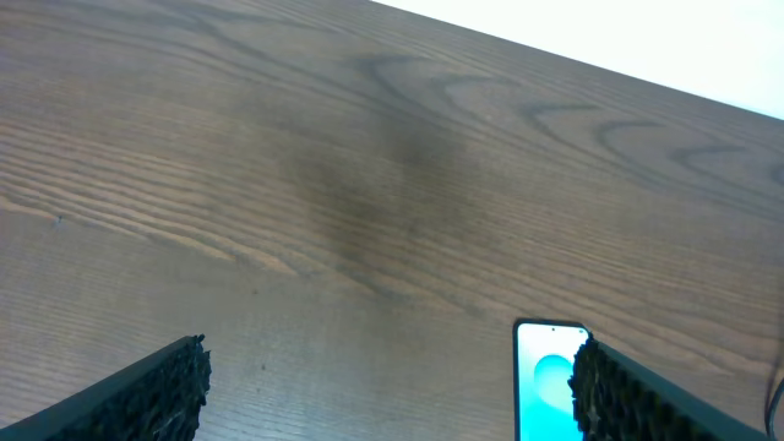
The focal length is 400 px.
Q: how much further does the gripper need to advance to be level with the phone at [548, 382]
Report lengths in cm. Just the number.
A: 19.0
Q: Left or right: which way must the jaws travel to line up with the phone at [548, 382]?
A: right
